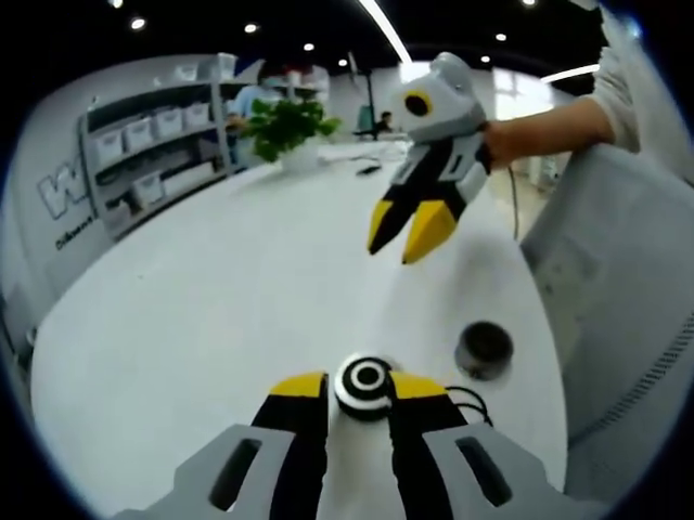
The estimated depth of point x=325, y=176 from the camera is 66.9 cm.
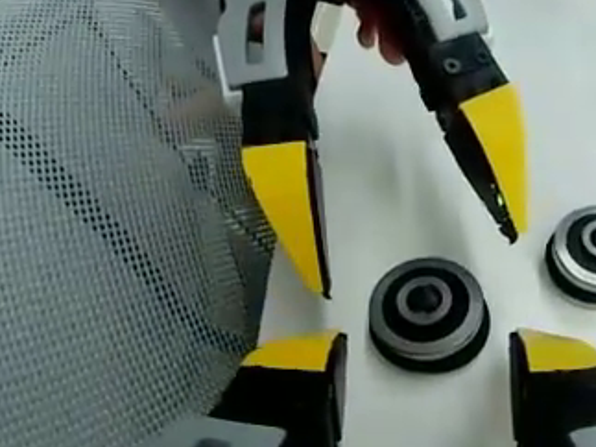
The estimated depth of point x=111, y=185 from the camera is 18.8 cm.
